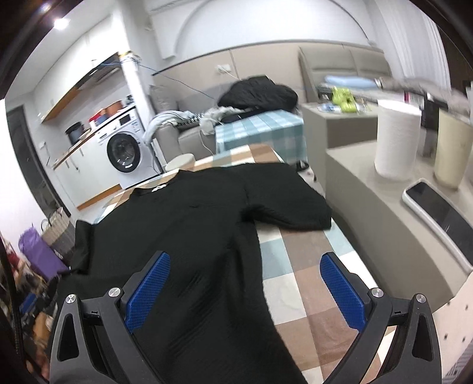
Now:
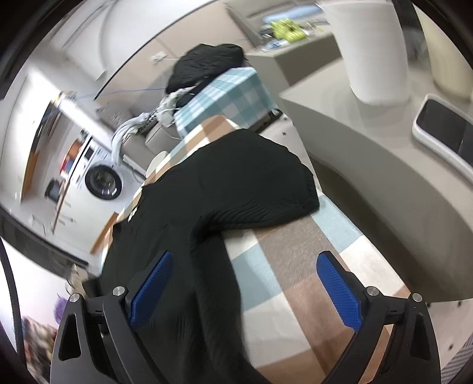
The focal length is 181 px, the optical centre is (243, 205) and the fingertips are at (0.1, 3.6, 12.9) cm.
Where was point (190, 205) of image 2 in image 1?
[231, 197]
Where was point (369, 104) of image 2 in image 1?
[382, 176]
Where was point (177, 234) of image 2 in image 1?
[210, 215]
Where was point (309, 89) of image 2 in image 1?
[348, 154]
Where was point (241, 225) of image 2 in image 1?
[275, 221]
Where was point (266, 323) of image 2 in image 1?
[276, 291]
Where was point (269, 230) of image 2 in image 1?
[291, 232]
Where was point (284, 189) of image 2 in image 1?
[311, 210]
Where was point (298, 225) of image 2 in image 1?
[313, 234]
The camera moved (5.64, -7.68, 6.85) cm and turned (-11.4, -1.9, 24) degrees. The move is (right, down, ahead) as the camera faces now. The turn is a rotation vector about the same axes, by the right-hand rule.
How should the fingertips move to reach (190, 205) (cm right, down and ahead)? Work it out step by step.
In image 1: (231, 197)
Lens distortion: small
With the camera's turn undone = (231, 197) rotated by (11.4, 1.9, -24) degrees = (227, 166)
Disparity in y = 166 − 205 = -39 px
Pixels from centre = 166 − 205 = -39 px
Depth = (focal length × move down − pixels from centre × move ahead) / disparity = (181 × (-7.68) − (-39) × 6.85) / (-39) = (-1390.08 − (-267.15)) / (-39) = -1122.93 / (-39) = 28.8 cm
Right of the camera ≈ -8.6 cm
Down from the camera ≈ 0.0 cm
From the fingertips = (right, down, depth) − fingertips = (-8.6, 0.0, 28.8) − (0.1, 3.6, 12.9) = (-8.7, -3.6, 15.9) cm
Between the fingers? no
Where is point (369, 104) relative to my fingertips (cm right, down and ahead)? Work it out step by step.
In image 1: (382, 176)
Lens distortion: too large to triangulate
Depth ≈ 13.5 cm
Right of the camera ≈ 13.5 cm
Down from the camera ≈ -10.7 cm
From the fingertips = (right, down, depth) − fingertips = (13.5, -10.7, 13.5) − (0.1, 3.6, 12.9) = (13.4, -14.3, 0.6) cm
Between the fingers? no
